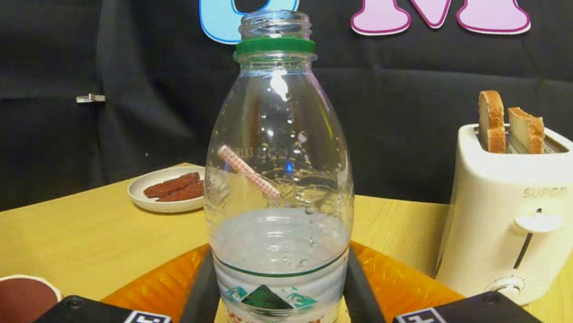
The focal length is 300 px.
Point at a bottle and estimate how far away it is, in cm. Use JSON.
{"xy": [277, 169], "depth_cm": 9.9}
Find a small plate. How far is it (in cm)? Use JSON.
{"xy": [161, 207], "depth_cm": 44.0}
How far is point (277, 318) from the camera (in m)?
0.094
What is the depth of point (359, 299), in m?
0.089
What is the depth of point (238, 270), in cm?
9.7
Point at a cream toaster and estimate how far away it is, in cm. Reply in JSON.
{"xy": [522, 193], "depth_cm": 14.1}
